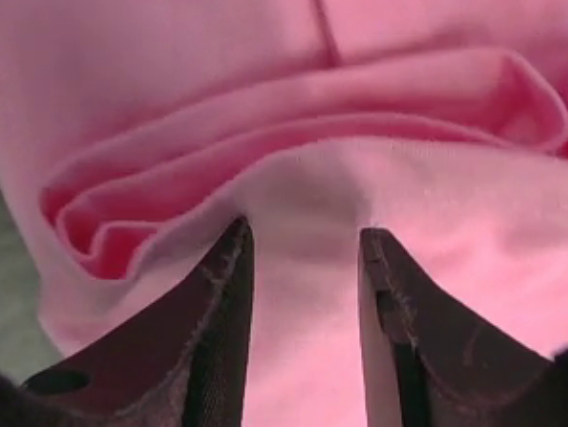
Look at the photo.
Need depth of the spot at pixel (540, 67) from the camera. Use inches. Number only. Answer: 6.4
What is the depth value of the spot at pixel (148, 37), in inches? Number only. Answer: 5.4
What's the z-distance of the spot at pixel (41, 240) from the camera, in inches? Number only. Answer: 5.8
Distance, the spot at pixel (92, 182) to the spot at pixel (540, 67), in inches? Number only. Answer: 3.9
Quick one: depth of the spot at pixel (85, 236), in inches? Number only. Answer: 5.7
